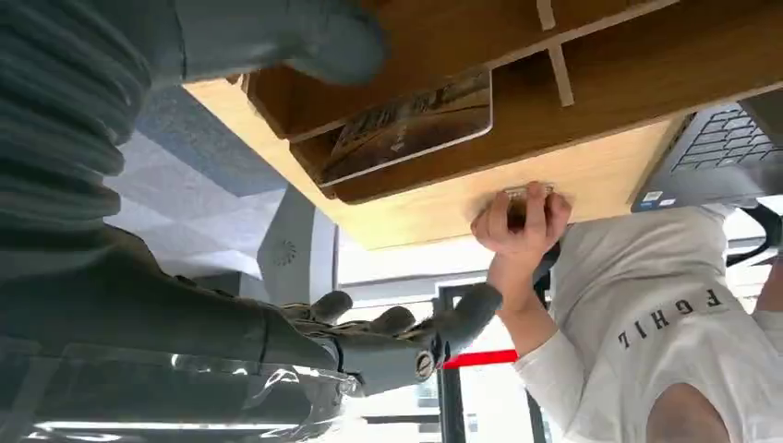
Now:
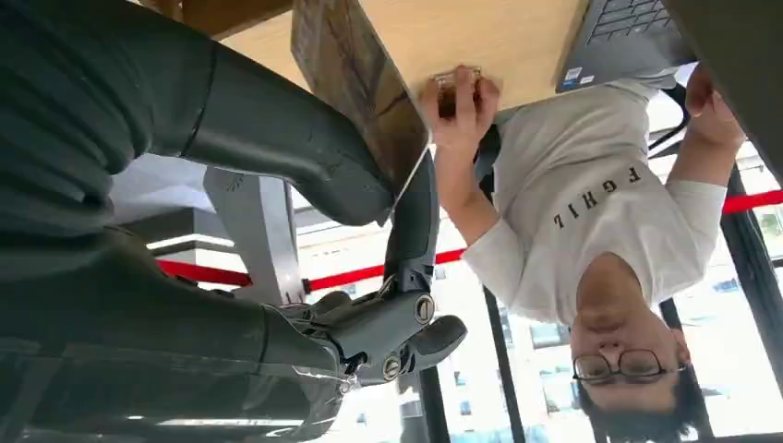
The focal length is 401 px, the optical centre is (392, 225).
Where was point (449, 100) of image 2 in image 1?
[517, 211]
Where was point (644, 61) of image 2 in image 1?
[733, 189]
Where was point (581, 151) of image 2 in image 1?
[650, 266]
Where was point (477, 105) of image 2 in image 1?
[548, 219]
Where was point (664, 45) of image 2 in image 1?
[758, 176]
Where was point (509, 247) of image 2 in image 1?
[567, 363]
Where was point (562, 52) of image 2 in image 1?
[642, 176]
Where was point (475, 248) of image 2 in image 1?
[528, 360]
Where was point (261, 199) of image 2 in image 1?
[309, 277]
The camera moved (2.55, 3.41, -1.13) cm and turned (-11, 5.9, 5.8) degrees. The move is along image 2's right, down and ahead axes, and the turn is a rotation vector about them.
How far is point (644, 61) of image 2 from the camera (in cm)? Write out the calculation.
In image 1: (733, 189)
Lens distortion: small
Without the rotation = (733, 189) rotated by (11, -5.9, -5.8) degrees = (671, 83)
Disparity in x = 671 - 644 = 27 px
Pixels from centre = 671 - 392 = 279 px
Depth = (focal length * move right - pixels from centre * move ahead) / disparity = (401 * 2.55 - 279 * (-1.13)) / 27 = (1022.55 - (-315.27)) / 27 = 1337.82 / 27 = 49.5 cm
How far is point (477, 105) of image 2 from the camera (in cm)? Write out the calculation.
In image 1: (548, 219)
Lens distortion: small
Without the rotation = (548, 219) rotated by (11, -5.9, -5.8) degrees = (500, 129)
Disparity in y = 129 - 105 = 24 px
Pixels from centre = 129 - 225 = -96 px
Depth = (focal length * move down - pixels from centre * move ahead) / disparity = (401 * 3.41 - (-96) * (-1.13)) / 24 = (1367.41 - 108.48) / 24 = 1258.93 / 24 = 52.5 cm
